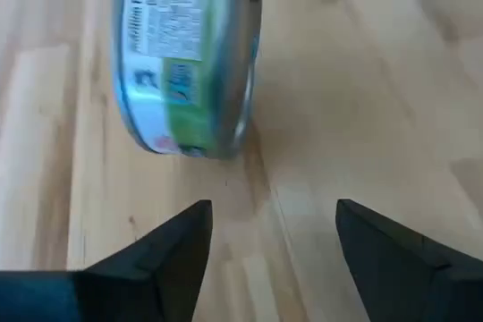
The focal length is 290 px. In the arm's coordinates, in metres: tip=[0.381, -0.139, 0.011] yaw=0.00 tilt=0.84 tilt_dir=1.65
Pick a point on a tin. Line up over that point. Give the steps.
Tin: pixel (187, 40)
Going straight down, the gripper lands at: (279, 230)
Error right in the picture ≈ -0.023 m
Error up in the picture ≈ 0.033 m
Picture right, in the arm's axes = (cos(yaw), sin(yaw)) = (cos(0.00), sin(0.00)) = (1.000, 0.000)
Picture up, in the arm's axes = (-sin(yaw), cos(yaw)) = (0.000, 1.000)
Move = error right × picture right + error up × picture up = -0.023 × (1.000, 0.000) + 0.033 × (0.000, 1.000) = (-0.023, 0.033) m
Goal = tip + move = (0.381, -0.139) + (-0.023, 0.033) = (0.358, -0.106) m
Distance to move = √((-0.023)² + 0.033²) = 0.040 m
Lined up already (within 0.02 m)? 0.040 ≥ 0.02, so no
